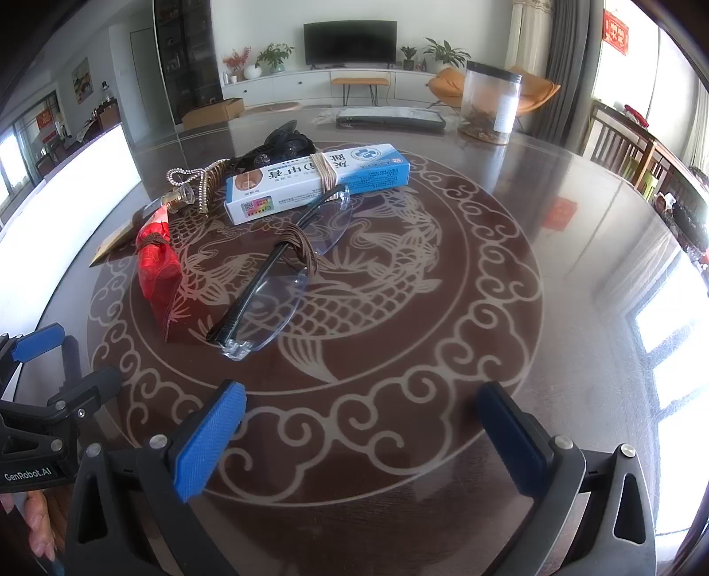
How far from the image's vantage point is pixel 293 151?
21.9cm

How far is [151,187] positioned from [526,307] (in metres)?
0.413

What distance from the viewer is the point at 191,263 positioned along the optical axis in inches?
6.38

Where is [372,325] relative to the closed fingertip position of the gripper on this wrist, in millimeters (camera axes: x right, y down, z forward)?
(5, -26, 5)

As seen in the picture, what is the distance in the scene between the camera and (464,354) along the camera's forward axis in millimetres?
124

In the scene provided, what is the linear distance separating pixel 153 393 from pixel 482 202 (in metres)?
0.270

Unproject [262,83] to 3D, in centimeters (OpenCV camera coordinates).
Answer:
(-98.2, -225.5, 195.0)

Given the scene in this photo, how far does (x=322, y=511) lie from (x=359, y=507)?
0.048 ft

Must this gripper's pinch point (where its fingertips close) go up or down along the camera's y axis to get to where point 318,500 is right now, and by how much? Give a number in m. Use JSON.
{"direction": "down", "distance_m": 0.040}

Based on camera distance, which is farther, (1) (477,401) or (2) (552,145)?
(2) (552,145)

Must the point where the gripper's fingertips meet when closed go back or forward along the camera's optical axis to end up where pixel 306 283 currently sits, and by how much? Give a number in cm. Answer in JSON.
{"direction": "forward", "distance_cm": 2.1}

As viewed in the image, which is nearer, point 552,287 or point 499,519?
point 499,519

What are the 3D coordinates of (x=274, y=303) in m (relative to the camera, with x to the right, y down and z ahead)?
(-0.045, -0.001, 0.142)

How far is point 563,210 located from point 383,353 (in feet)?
0.822

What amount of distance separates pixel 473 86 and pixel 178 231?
15.89 inches

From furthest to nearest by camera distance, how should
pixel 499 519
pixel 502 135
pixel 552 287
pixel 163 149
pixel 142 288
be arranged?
pixel 163 149
pixel 502 135
pixel 552 287
pixel 142 288
pixel 499 519

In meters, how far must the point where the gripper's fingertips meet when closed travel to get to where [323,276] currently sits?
0.061

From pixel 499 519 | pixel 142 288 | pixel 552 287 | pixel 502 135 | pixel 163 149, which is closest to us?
pixel 499 519

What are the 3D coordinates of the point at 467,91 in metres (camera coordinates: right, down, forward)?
(0.157, -0.308, 0.281)

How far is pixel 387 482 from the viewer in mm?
91

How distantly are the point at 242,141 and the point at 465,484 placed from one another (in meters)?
0.427

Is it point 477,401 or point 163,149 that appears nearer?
point 477,401

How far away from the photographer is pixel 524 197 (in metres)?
0.216

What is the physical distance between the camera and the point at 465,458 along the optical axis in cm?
9.5

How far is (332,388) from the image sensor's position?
0.378 feet

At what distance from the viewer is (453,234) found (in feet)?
0.579

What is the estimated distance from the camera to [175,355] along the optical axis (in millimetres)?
122
